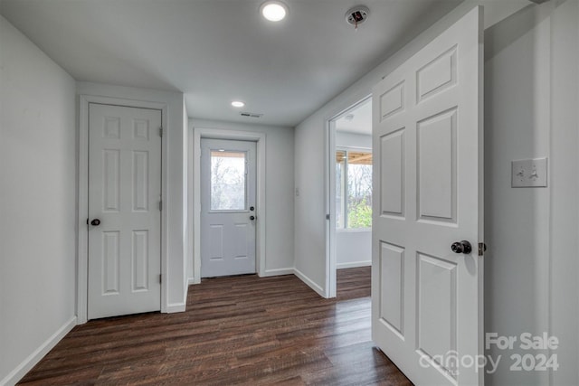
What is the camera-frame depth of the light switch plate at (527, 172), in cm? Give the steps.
Edges: (511, 172), (547, 172)
True span parallel to the image plane ≈ 15.9 cm
Span in pixels = 547 - 511 = 36 px
Focal length ≈ 250 px
Distance from the camera = focal length * true span / span in pixels = 250 * 15.9 / 36 = 110.4 cm
